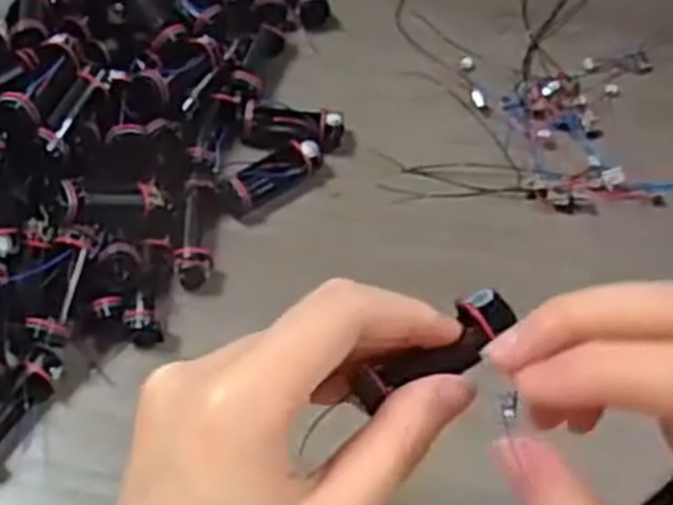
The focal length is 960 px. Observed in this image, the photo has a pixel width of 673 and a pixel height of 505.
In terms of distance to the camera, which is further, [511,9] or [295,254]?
[511,9]

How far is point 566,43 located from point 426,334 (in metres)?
0.282

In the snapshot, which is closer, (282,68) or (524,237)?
(524,237)

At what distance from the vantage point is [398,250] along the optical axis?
421mm

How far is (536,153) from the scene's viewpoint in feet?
1.489

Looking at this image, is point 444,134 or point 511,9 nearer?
point 444,134

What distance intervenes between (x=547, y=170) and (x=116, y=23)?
0.216m

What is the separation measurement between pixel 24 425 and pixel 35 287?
2.11 inches

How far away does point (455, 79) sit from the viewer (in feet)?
1.553

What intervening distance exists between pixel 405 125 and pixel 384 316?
8.70 inches

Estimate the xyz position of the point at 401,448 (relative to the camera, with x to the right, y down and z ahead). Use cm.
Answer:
(1.6, 5.0, 25.5)

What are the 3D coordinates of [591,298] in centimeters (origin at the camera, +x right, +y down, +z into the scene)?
(6.3, 1.1, 24.9)

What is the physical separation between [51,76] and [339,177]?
137 mm

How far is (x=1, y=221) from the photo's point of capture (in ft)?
1.252

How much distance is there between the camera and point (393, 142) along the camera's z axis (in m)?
0.454

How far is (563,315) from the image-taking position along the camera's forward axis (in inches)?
9.81

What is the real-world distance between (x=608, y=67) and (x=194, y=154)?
21.4 cm

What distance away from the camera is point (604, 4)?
1.683ft

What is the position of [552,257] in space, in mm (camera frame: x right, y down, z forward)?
(92, 1, 422)

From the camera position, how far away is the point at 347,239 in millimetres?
422

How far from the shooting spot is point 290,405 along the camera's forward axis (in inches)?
9.39

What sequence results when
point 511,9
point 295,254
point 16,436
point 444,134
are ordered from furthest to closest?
point 511,9 → point 444,134 → point 295,254 → point 16,436

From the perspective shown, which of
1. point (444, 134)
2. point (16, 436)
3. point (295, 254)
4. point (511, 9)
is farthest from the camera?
point (511, 9)
